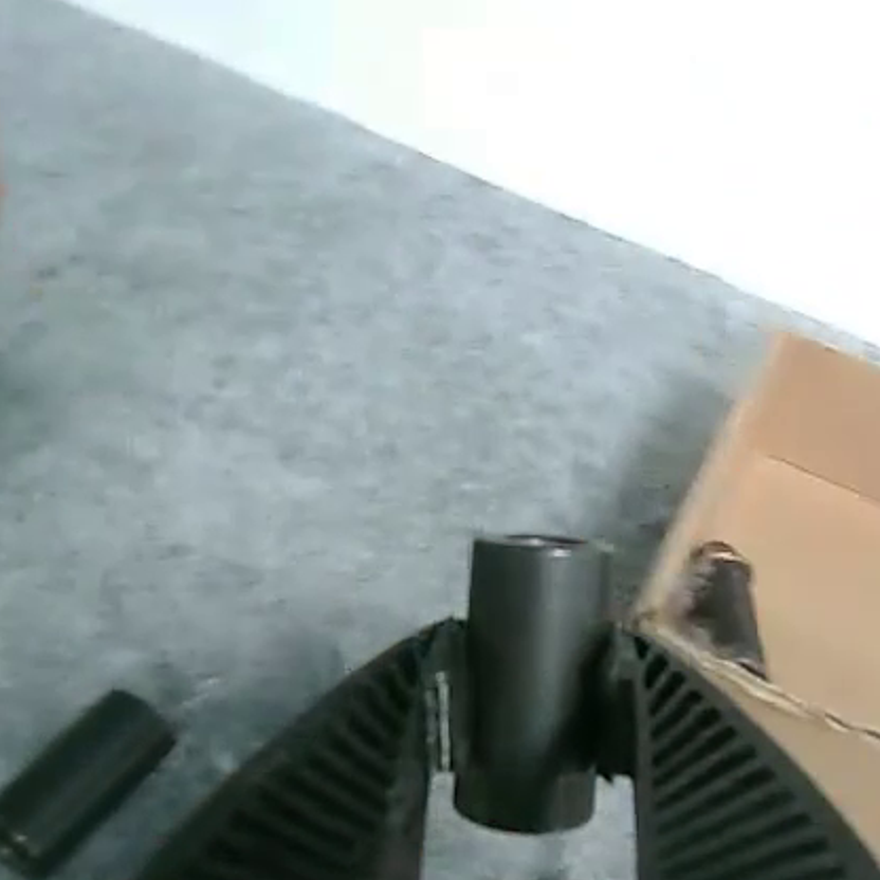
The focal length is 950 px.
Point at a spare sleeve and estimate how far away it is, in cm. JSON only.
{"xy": [72, 783], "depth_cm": 18.7}
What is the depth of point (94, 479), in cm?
25.5
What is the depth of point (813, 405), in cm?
35.6
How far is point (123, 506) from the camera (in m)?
0.25
